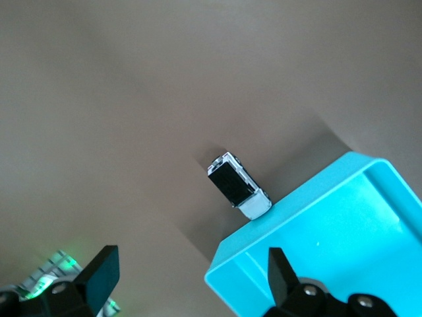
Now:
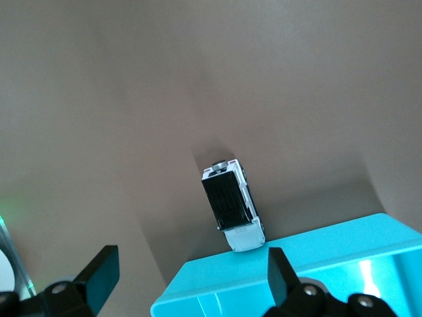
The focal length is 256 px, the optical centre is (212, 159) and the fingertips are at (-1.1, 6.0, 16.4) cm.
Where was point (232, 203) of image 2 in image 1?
[235, 184]
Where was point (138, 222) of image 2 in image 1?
[174, 224]
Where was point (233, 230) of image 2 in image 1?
[244, 204]
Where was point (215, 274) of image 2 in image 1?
[242, 240]
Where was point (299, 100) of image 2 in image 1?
[258, 92]
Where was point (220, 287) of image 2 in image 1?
[248, 245]
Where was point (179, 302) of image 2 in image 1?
[222, 267]
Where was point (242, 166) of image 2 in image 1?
[235, 155]
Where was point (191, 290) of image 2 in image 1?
[228, 256]
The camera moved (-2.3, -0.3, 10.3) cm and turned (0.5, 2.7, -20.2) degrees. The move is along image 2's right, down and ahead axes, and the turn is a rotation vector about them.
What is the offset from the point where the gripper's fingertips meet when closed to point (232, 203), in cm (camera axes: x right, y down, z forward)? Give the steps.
Match in image 1: (235, 184)
Lens distortion: small
Without the rotation = (235, 184) rotated by (-0.5, -2.7, 20.2) degrees = (213, 190)
Parallax in x = 213 - 232 = -19 px
Pixels from centre = 213 - 212 = 1 px
Depth = (focal length × move right - pixels from centre × move ahead) / parallax = (256 × (-2.3) - 1 × 10.3) / (-19) = (-588.8 - 10.3) / (-19) = -599.1 / (-19) = 31.5 cm
Right of the camera = (x - centre x) × depth / focal length = (232 - 212) × 31.5 / 256 = 2.5 cm
Down from the camera = (y - centre y) × depth / focal length = (203 - 159) × 31.5 / 256 = 5.4 cm
From the fingertips = (right, down, depth) - fingertips = (2.5, 5.4, 31.5) - (-1.1, 6.0, 16.4) = (3.6, -0.6, 15.1) cm
Between the fingers? no
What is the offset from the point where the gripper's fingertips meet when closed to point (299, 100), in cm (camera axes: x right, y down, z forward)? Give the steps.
Match in image 1: (258, 92)
Lens distortion: small
Without the rotation = (258, 92) rotated by (-0.5, -2.7, 20.2) degrees = (265, 113)
Parallax in x = 265 - 299 = -34 px
Pixels from centre = 265 - 212 = 53 px
Depth = (focal length × move right - pixels from centre × move ahead) / parallax = (256 × (-2.3) - 53 × 10.3) / (-34) = (-588.8 - 545.9) / (-34) = -1134.7 / (-34) = 33.4 cm
Right of the camera = (x - centre x) × depth / focal length = (299 - 212) × 33.4 / 256 = 11.4 cm
Down from the camera = (y - centre y) × depth / focal length = (100 - 159) × 33.4 / 256 = -7.7 cm
From the fingertips = (right, down, depth) - fingertips = (11.4, -7.7, 33.4) - (-1.1, 6.0, 16.4) = (12.5, -13.7, 17.0) cm
Between the fingers? no
